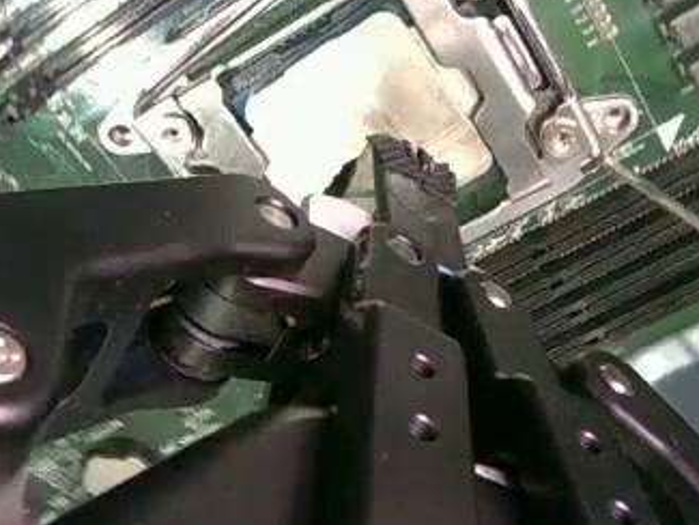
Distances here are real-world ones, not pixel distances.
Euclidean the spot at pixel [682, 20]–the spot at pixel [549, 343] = 0.09 m.
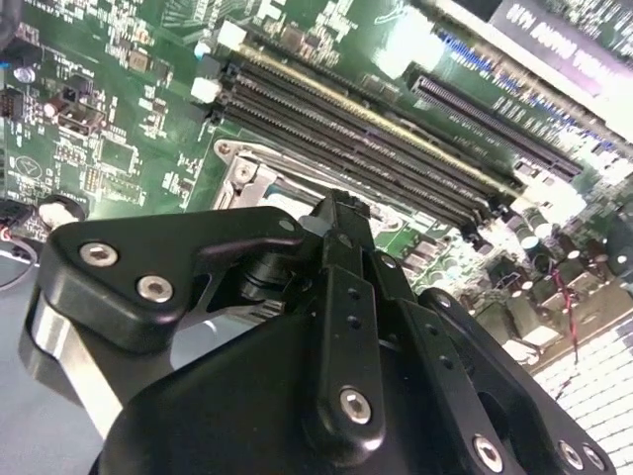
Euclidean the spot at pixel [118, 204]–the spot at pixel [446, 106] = 0.17 m.
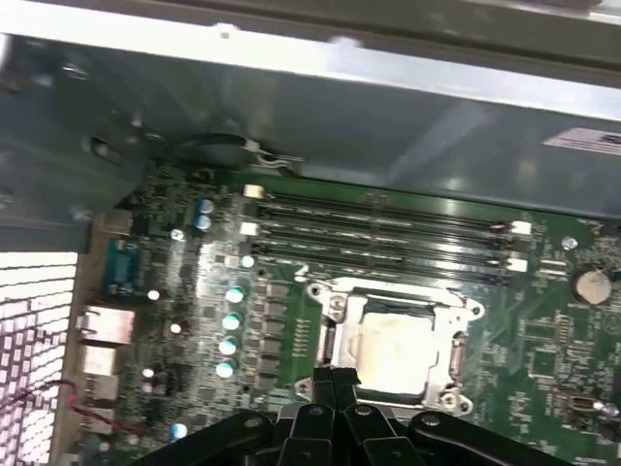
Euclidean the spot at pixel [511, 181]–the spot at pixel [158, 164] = 0.19 m.
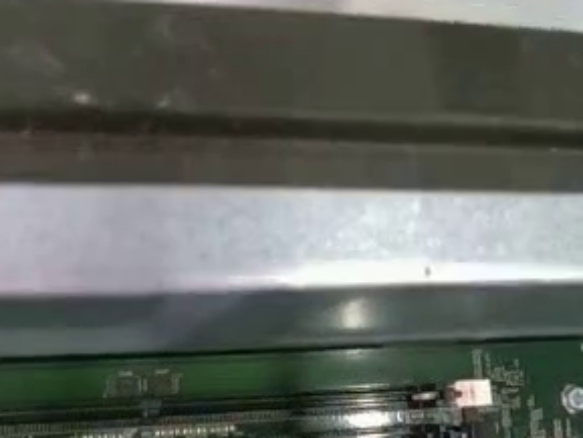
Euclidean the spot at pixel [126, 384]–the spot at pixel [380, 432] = 0.07 m.
